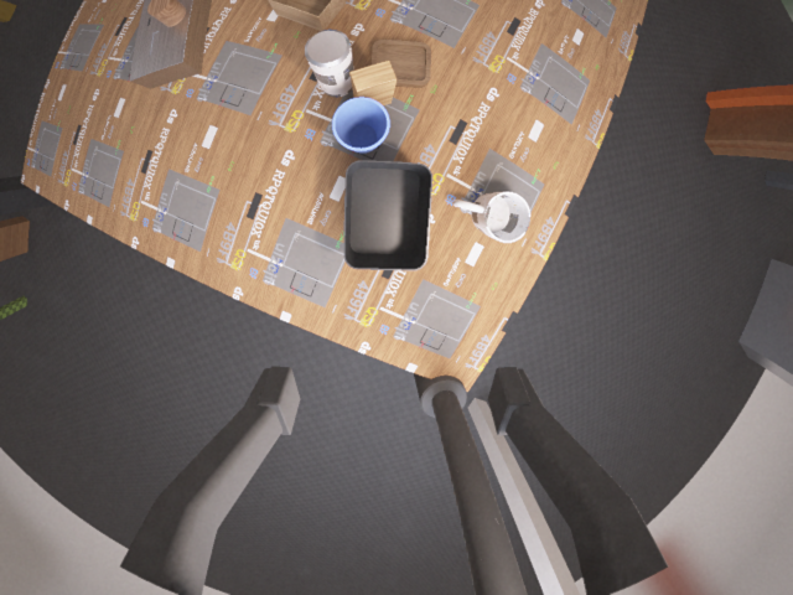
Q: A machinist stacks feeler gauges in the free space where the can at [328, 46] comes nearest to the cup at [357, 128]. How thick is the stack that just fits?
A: 1.6 in.
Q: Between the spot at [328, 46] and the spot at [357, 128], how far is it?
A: 6.1 in.
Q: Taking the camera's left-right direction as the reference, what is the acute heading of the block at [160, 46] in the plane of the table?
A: 90°.
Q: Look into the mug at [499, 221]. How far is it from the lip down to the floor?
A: 2.6 in.
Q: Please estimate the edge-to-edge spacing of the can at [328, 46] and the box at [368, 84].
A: 0.4 in.
